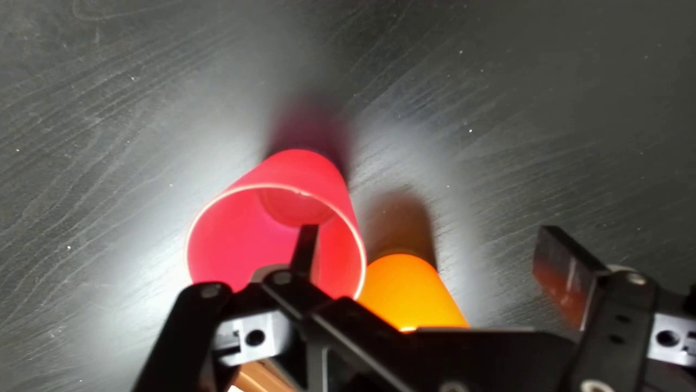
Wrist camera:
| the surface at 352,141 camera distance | 23.7 cm |
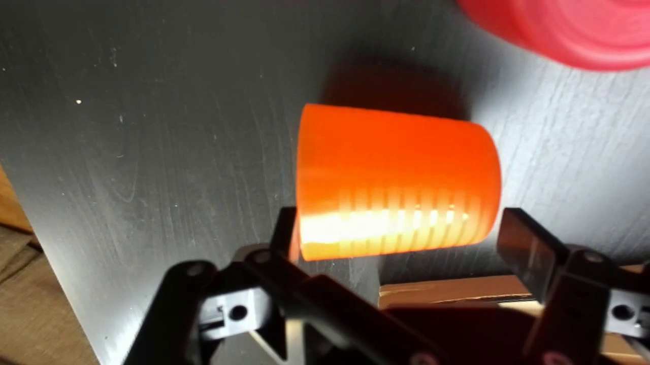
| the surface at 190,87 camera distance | 21.5 cm |
